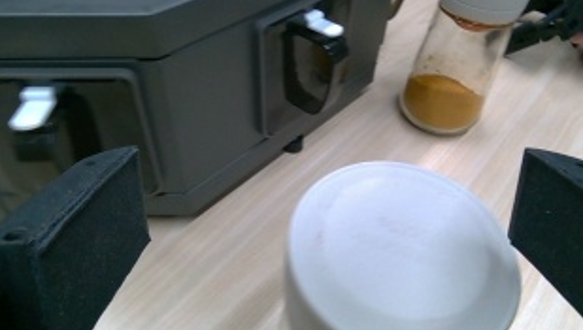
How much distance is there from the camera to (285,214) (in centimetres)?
26.3

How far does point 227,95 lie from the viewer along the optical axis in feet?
0.696

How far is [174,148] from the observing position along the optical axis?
20.3 cm

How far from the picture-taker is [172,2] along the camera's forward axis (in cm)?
16.1

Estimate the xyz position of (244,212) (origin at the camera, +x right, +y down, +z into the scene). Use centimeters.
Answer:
(-3.0, 3.0, 26.1)

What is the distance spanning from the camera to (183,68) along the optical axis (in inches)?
7.14

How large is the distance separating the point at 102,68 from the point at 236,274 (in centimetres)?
12.9

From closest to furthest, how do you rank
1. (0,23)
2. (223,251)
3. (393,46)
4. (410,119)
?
1. (0,23)
2. (223,251)
3. (410,119)
4. (393,46)

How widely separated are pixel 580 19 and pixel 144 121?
1.209 ft

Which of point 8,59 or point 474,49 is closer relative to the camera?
point 8,59

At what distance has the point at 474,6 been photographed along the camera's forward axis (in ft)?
0.798

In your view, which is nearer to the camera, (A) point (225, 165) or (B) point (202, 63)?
(B) point (202, 63)

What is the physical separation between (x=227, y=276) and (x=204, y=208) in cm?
5.0

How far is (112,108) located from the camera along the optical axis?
7.19 inches

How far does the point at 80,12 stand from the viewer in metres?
0.155

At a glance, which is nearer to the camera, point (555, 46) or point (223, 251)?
point (223, 251)

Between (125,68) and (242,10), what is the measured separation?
2.34 inches

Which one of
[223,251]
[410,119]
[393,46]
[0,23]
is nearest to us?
[0,23]

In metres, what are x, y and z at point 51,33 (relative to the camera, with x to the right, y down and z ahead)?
(-0.095, -0.052, 0.160)

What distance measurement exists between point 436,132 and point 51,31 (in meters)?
0.265

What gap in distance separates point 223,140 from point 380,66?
21.6 centimetres

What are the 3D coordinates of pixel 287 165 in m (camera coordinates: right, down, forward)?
(-0.003, 0.000, 0.292)

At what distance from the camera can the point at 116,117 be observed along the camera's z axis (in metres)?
0.187
